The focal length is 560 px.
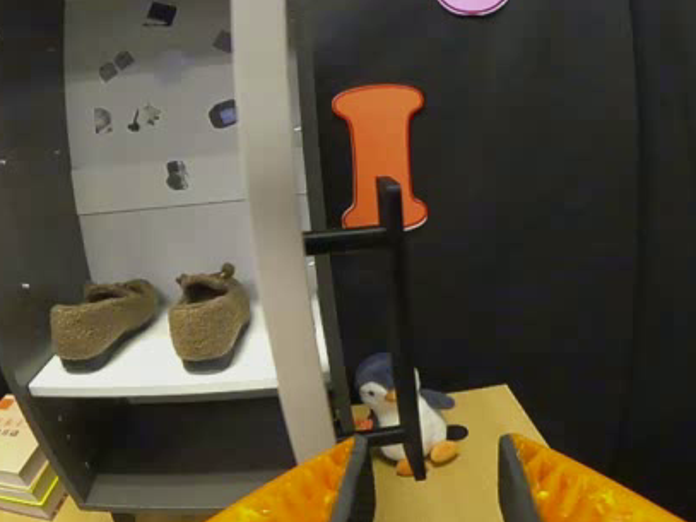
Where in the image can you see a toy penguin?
(433,432)

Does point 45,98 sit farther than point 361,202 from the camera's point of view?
No

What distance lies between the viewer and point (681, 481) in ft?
3.475

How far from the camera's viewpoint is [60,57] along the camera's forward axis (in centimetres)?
68.1

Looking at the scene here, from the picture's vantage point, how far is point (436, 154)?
107.2 centimetres

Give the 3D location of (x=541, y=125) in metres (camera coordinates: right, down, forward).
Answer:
(0.390, -0.314, 1.061)

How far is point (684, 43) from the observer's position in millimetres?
912

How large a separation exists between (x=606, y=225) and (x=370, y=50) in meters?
0.652

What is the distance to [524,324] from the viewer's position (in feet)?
3.855

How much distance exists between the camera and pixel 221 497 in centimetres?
59.6

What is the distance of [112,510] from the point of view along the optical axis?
1.888 feet

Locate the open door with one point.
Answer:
(271,52)

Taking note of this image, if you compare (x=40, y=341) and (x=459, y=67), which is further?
(x=459, y=67)

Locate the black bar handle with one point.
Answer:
(397, 327)

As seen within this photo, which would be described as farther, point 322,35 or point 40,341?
point 322,35

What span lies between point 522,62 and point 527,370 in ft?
2.542

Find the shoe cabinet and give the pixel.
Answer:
(4, 154)

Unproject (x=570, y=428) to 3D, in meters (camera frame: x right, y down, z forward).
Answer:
(0.532, 0.491, 1.259)

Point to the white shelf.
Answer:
(141,372)

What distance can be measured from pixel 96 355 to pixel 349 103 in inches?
27.61

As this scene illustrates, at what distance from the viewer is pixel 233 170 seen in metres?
0.766

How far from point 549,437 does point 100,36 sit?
134.2cm
